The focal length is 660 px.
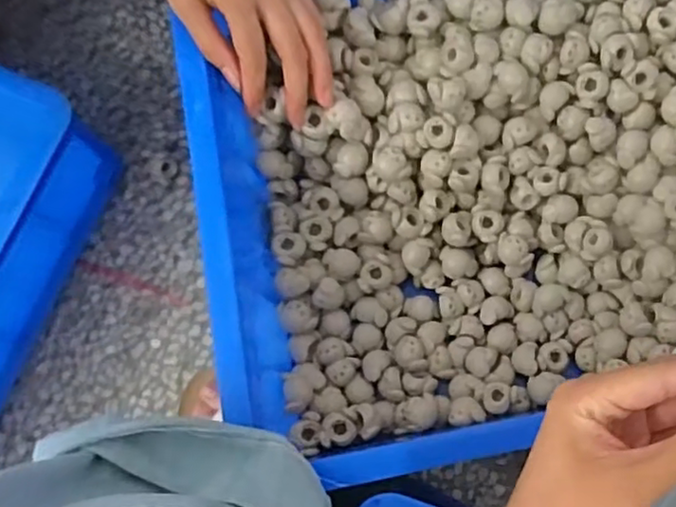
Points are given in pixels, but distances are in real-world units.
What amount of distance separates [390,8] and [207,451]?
36.8 cm

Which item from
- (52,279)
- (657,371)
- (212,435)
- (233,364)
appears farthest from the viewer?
(52,279)

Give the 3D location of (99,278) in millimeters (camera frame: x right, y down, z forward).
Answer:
(-232, 31, 747)

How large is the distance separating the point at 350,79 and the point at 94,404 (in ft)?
1.355

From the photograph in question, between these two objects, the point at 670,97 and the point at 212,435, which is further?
the point at 670,97

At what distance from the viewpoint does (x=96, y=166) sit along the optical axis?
716 mm

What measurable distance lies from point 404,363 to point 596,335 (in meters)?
0.163

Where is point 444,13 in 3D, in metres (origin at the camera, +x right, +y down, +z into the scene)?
(0.091, -0.193, 0.556)

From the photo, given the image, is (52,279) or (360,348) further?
(52,279)

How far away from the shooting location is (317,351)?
0.558 m

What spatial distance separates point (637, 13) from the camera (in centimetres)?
51.2

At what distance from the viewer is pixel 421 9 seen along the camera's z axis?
0.553m

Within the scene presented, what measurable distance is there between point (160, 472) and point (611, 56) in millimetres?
443

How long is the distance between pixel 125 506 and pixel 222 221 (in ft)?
0.753

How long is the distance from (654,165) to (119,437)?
43.1 centimetres

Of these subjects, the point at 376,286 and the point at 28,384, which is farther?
the point at 28,384

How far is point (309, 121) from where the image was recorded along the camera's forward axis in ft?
1.810

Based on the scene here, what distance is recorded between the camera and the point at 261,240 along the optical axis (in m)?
0.558

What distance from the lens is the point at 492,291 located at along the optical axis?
54.2 cm

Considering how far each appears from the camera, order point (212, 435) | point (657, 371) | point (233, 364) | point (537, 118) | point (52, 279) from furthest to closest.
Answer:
point (52, 279) → point (537, 118) → point (233, 364) → point (212, 435) → point (657, 371)

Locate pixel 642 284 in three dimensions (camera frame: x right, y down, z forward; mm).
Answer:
(251, 24, 503)

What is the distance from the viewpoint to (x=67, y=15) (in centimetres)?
80.9

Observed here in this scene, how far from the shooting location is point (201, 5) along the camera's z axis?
0.515 meters
